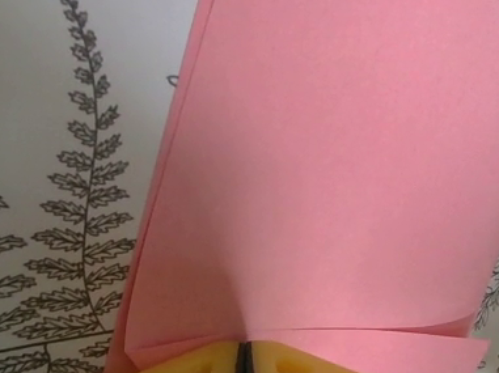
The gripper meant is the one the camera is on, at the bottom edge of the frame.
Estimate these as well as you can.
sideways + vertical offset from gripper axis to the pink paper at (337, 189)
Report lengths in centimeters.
1.7 right / 2.8 up
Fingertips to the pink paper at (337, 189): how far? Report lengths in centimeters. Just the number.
3.6
